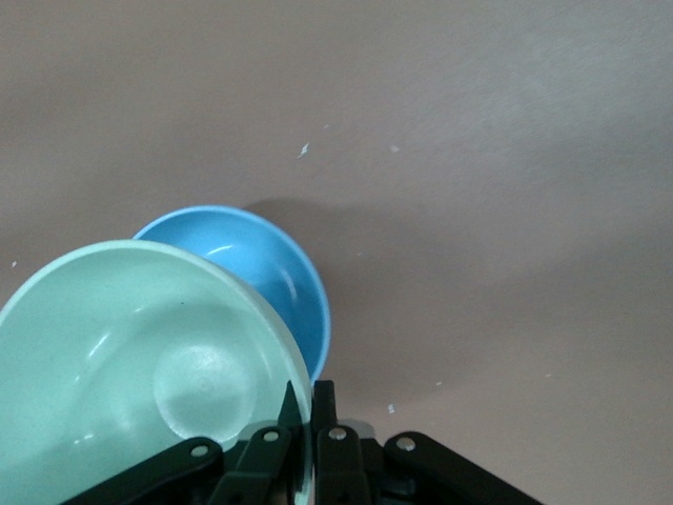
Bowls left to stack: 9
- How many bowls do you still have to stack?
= 9 bowls
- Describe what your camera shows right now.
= A pale green bowl is held at its rim between black gripper fingers, with a blue bowl partly hidden behind it. Both are over a plain brownish-grey surface dotted with a few small white flecks.
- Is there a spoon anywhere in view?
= No, there isn't one.
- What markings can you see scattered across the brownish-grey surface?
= It has a few small white flecks on it.
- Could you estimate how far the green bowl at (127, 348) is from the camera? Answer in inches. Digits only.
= 7.2
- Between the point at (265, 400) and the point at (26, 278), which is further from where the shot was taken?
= point at (26, 278)
